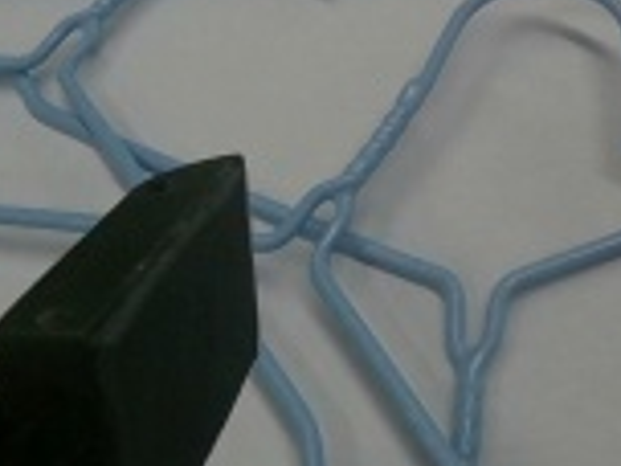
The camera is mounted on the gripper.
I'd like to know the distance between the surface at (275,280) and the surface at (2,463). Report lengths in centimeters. The distance is about 14 cm.
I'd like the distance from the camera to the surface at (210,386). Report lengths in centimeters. I'd say 9 cm.
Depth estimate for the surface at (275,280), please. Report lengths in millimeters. Approximately 210 mm.
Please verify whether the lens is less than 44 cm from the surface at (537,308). Yes
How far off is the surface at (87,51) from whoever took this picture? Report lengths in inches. Approximately 10 in.
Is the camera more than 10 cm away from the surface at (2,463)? No
